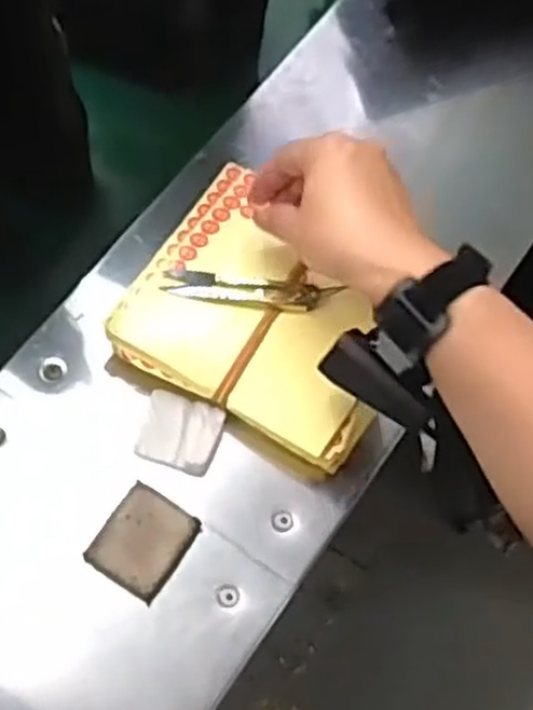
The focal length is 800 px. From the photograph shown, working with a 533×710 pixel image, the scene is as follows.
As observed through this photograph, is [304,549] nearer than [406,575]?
Yes

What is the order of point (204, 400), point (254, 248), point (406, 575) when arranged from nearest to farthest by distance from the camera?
point (204, 400) < point (254, 248) < point (406, 575)

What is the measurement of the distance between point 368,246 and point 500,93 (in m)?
0.322

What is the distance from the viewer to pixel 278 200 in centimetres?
56.0

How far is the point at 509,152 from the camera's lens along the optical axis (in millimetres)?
696

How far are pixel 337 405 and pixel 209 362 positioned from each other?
3.37 inches

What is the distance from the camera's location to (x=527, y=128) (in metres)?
0.699

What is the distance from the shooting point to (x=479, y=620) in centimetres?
119.8

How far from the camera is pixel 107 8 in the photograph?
65.2cm

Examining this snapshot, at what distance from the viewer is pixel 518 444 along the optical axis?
1.404 feet

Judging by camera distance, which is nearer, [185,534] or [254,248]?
[185,534]

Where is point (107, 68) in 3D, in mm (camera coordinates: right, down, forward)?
(-126, -212, 671)

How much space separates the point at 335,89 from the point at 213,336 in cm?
26.1

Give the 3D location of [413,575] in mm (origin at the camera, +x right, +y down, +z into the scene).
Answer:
(228, 345, 1243)

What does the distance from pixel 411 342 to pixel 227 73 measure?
14.98 inches

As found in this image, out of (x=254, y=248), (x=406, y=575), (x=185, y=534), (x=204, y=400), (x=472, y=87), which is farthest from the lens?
(x=406, y=575)

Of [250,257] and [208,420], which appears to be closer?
[208,420]

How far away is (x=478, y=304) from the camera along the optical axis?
438 millimetres

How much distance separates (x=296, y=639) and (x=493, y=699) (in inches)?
11.92

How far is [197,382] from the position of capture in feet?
1.720

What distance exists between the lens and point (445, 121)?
0.718 m

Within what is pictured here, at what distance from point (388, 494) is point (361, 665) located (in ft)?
0.930

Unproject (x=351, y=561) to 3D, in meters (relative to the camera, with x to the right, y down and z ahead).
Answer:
(0.137, 0.334, 1.282)
